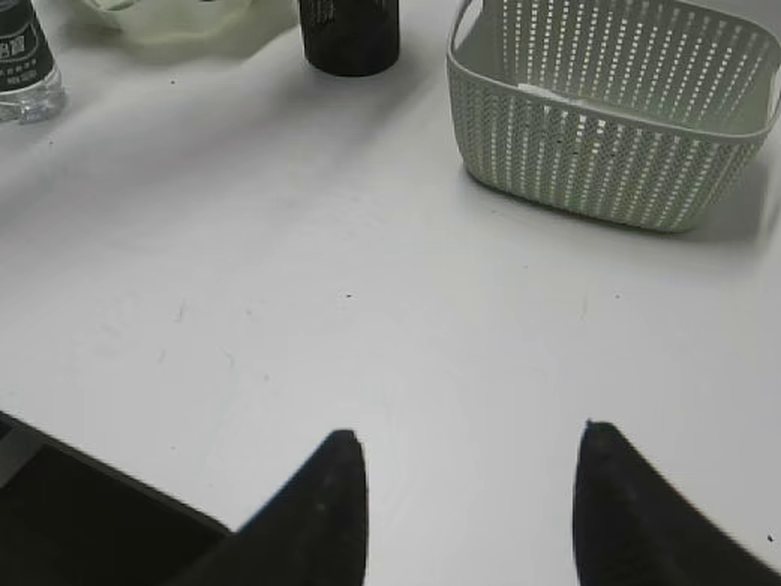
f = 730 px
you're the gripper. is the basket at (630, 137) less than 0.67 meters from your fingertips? Yep.
